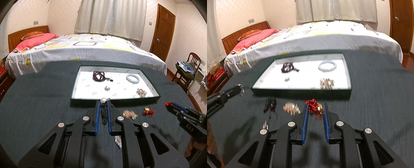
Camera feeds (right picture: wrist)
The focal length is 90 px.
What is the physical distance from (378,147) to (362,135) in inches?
0.73

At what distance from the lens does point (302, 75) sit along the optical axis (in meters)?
0.331

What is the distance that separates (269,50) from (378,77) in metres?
0.739

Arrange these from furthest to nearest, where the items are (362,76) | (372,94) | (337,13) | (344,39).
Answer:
(337,13), (344,39), (362,76), (372,94)

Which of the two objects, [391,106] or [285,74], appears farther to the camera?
[285,74]

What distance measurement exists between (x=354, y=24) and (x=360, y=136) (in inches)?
55.30

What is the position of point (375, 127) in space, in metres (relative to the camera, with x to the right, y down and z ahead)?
(0.136, 0.093, 0.144)

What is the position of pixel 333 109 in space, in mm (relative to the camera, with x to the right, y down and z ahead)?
(54, 60, 205)

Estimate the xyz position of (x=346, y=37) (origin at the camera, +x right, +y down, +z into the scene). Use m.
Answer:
(0.208, -0.270, 0.462)

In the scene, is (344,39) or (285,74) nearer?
(285,74)

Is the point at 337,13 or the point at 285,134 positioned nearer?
the point at 285,134

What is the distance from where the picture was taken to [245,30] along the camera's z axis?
4.169 ft

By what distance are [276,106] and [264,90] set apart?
69 mm

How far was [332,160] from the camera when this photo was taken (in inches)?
4.75

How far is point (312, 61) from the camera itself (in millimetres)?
393

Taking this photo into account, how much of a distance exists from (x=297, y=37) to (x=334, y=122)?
63.1 cm

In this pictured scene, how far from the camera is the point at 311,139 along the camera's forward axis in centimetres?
16.2

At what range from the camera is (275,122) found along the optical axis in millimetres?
206

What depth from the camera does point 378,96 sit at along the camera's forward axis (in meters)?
0.199

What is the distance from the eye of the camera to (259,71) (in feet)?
1.460

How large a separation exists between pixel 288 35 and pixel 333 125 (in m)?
0.913

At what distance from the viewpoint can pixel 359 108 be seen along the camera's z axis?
0.191 meters

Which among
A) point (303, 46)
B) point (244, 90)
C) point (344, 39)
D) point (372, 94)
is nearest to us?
point (372, 94)
